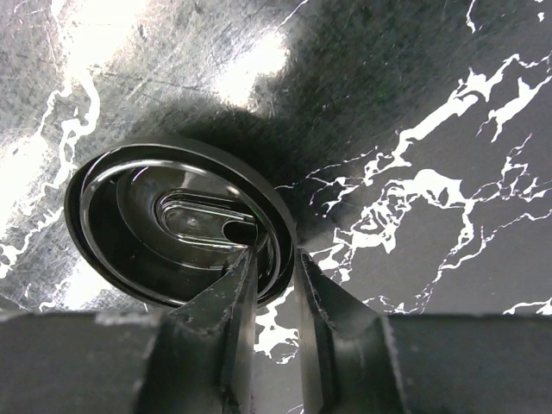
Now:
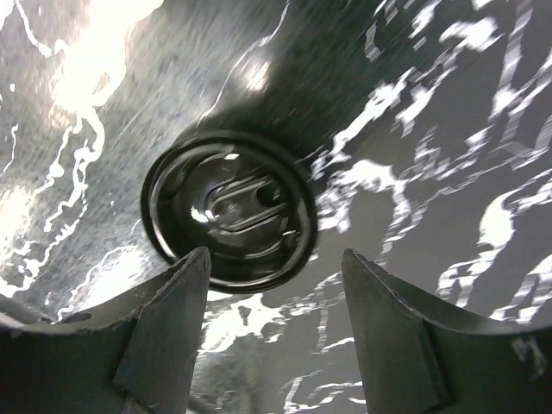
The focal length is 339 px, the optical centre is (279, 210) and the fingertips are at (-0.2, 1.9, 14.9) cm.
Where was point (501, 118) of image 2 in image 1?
out of view
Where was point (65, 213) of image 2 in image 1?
[50, 196]
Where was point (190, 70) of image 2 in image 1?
[217, 27]
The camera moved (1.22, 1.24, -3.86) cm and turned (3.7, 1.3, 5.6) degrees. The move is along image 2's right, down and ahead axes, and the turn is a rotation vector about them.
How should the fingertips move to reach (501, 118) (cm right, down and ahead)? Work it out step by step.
Same point in image 1: out of view, so can't triangulate
Estimated depth ≈ 16.6 cm
Right of the camera ≈ 11.0 cm
Down from the camera ≈ -4.6 cm
Offset = (right, down, depth) − fingertips = (11.0, -4.6, 16.6) − (-0.2, 1.9, 14.9) = (11.2, -6.5, 1.7) cm
Between the fingers? no
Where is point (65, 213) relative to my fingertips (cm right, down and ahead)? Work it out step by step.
Same point in image 1: (50, 196)
Lens distortion: small
With the camera's turn undone = (50, 196) rotated by (-3.7, -1.3, -5.6) degrees = (39, 241)
Parallax in y = 241 − 213 = 28 px
Pixels from centre = 241 − 210 = 31 px
Depth = (focal length × move down − pixels from centre × move ahead) ÷ parallax = (339 × 1.24 − 31 × (-3.86)) ÷ 28 = (420.36 − (-119.66)) ÷ 28 = 540.02 ÷ 28 = 19.3 cm
Right of the camera = (x − centre x) × depth ÷ focal length = (65 − 279) × 19.3 ÷ 339 = -12.2 cm
Down from the camera = (y − centre y) × depth ÷ focal length = (213 − 210) × 19.3 ÷ 339 = 0.2 cm
Offset = (right, down, depth) − fingertips = (-12.2, 0.2, 19.3) − (-0.2, 1.9, 14.9) = (-12.0, -1.7, 4.4) cm
Between the fingers? no
